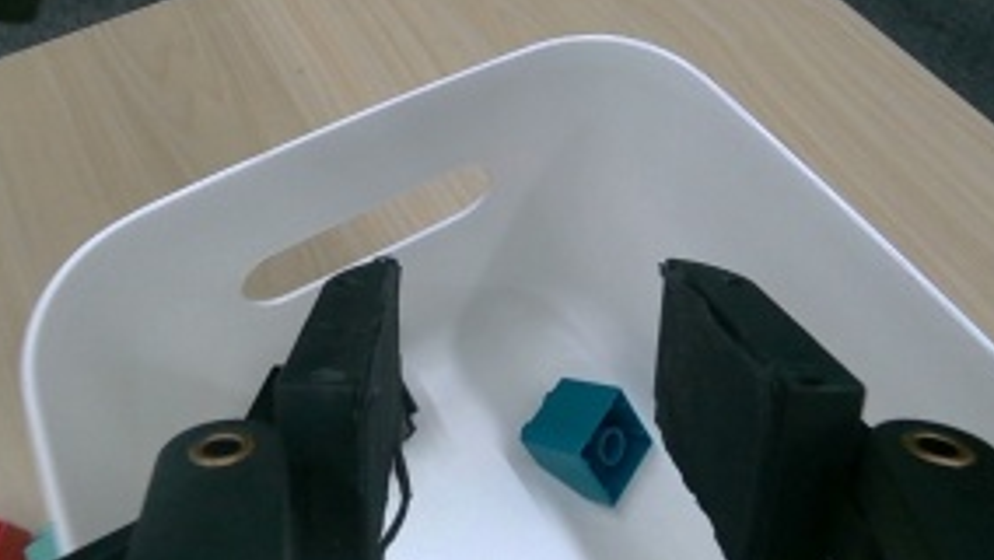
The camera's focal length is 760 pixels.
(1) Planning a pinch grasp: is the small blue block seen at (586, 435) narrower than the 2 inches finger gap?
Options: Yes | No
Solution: Yes
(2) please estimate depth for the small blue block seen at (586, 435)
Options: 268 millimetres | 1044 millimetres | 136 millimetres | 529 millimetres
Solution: 268 millimetres
